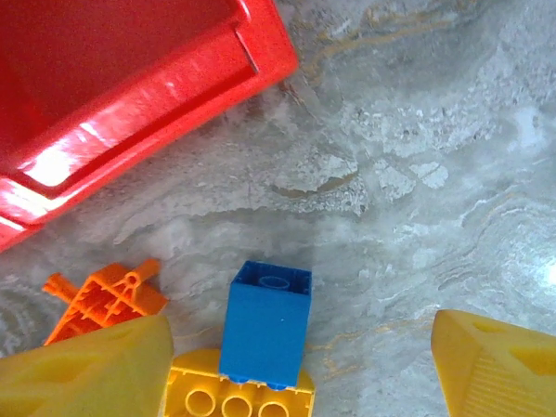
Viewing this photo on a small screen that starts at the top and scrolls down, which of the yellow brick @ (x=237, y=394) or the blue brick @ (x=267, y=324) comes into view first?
the blue brick

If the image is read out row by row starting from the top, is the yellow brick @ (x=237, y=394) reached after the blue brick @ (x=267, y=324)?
yes

